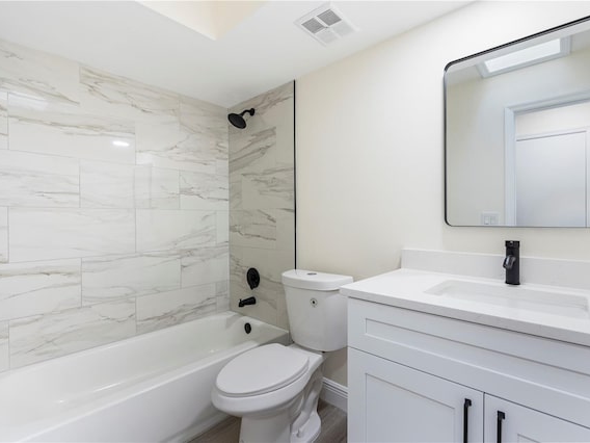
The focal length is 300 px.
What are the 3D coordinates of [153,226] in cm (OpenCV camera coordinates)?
(-102, 3, 224)

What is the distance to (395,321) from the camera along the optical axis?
1.05m

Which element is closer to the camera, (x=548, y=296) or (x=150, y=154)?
(x=548, y=296)

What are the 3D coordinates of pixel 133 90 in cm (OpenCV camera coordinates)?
(-111, -90, 215)

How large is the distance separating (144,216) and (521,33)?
7.71ft

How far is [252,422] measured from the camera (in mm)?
1492

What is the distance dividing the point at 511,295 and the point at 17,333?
244 centimetres

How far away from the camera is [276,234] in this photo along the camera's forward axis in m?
2.27

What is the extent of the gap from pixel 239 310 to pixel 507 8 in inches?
100

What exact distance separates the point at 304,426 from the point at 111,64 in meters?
2.42

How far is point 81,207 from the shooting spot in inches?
76.3

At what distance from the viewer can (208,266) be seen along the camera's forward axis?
2.54 metres

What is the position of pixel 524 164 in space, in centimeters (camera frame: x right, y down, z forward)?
(95, -23, 121)

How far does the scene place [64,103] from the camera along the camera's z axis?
188cm

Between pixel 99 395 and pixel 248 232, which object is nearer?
pixel 99 395

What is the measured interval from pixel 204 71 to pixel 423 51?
4.44 ft

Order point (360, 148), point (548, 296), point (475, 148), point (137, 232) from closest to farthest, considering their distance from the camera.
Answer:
point (548, 296) < point (475, 148) < point (360, 148) < point (137, 232)

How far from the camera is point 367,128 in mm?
1726

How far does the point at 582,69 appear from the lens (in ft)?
3.54

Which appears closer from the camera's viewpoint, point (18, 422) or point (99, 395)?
point (18, 422)

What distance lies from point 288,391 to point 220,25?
73.7 inches

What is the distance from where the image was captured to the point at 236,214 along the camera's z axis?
2.60 metres

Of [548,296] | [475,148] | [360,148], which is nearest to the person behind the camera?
[548,296]
